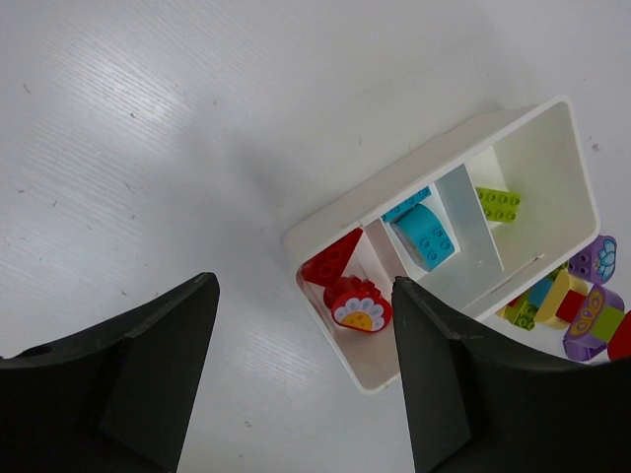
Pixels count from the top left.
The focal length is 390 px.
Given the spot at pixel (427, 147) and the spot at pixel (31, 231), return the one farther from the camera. the spot at pixel (427, 147)
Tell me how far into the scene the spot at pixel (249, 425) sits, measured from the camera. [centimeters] ~41 centimeters
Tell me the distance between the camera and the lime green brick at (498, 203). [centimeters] ~40 centimeters
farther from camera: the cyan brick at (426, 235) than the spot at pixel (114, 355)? yes
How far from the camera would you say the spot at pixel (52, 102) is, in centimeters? ~28 centimeters
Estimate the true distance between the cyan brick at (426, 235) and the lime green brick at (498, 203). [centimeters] ~10 centimeters
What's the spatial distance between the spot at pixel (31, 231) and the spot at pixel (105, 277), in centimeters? ~6 centimeters
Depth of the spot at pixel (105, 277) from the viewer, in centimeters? ~33 centimeters
